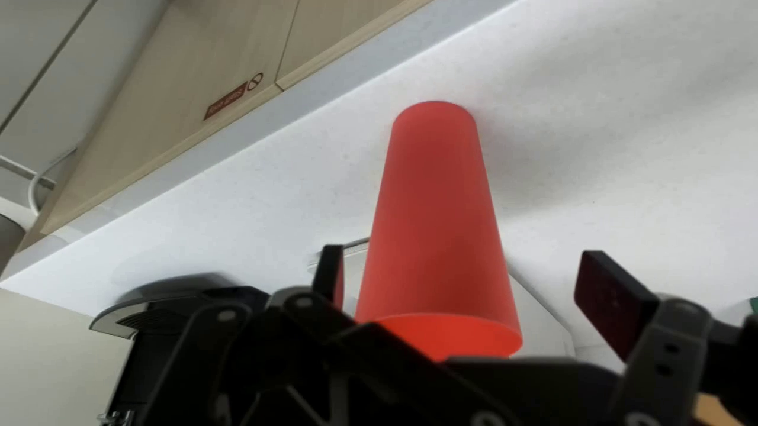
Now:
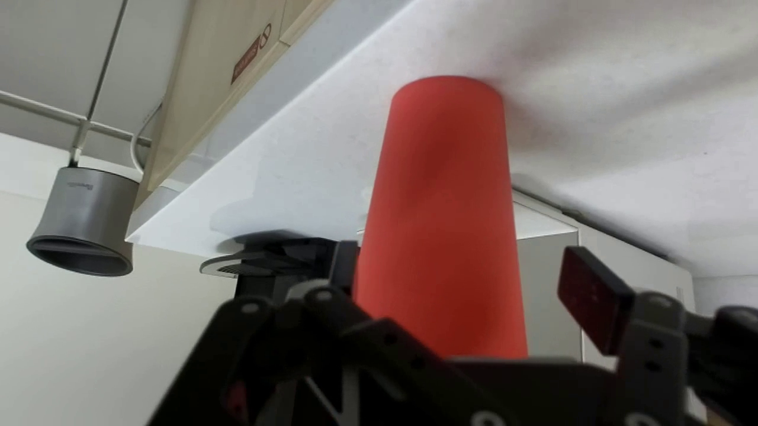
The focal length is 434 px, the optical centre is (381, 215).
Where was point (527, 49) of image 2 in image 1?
[503, 91]
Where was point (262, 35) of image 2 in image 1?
[250, 81]
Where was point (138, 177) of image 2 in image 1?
[29, 220]
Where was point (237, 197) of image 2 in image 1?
[190, 222]
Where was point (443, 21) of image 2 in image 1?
[457, 59]
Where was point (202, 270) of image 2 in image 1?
[95, 323]
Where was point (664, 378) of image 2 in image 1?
on the gripper
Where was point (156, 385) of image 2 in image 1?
out of view
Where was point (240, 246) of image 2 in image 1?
[148, 299]
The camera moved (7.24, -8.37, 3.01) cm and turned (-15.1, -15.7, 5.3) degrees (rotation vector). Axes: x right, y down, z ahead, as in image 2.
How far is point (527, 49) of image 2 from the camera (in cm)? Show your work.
Same point in image 1: (503, 91)
Lens distortion: small
With the camera's turn undone = (503, 91) rotated by (15.1, 15.7, -5.3) degrees = (653, -96)
Parallax in y = -96 − 49 = -145 px
Pixels from centre = -96 − 215 = -311 px
Depth = (focal length × move down − pixels from centre × move ahead) ÷ parallax = (434 × (-8.37) − (-311) × 3.01) ÷ (-145) = (-3632.58 − (-936.11)) ÷ (-145) = -2696.47 ÷ (-145) = 18.6 cm
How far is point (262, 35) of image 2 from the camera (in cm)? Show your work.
Same point in image 1: (250, 81)
Lens distortion: small
With the camera's turn undone = (250, 81) rotated by (15.1, 15.7, -5.3) degrees = (347, -40)
Parallax in x = 347 − 262 = 85 px
Pixels from centre = 347 − 381 = -34 px
Depth = (focal length × move right − pixels from centre × move ahead) ÷ parallax = (434 × 7.24 − (-34) × 3.01) ÷ 85 = (3142.16 − (-102.34)) ÷ 85 = 3244.5 ÷ 85 = 38.2 cm
